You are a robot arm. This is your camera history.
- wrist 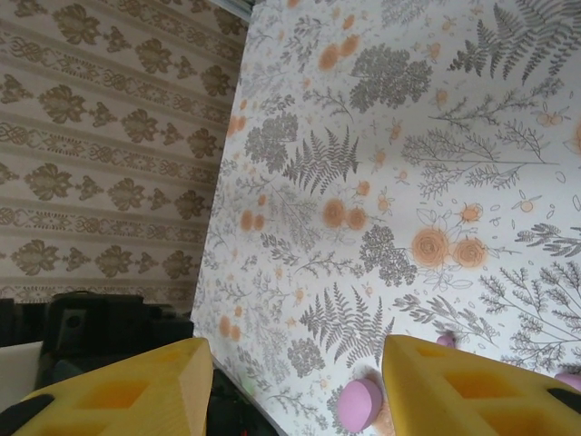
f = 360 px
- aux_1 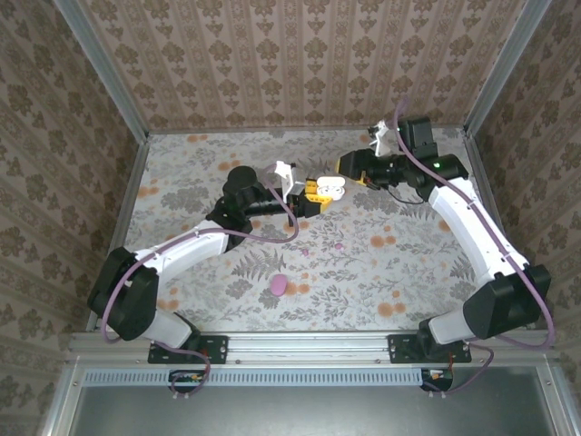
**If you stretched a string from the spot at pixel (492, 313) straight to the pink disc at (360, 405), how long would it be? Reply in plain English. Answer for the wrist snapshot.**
~6.7 inches

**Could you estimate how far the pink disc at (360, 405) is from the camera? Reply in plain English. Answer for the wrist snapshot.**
The camera is 15.1 inches from the pink disc at (360, 405).

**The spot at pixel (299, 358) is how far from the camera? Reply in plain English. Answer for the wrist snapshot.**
19.7 inches, roughly.

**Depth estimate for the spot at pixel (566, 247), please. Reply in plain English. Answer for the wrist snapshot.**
The camera is 11.1 inches from the spot at pixel (566, 247).

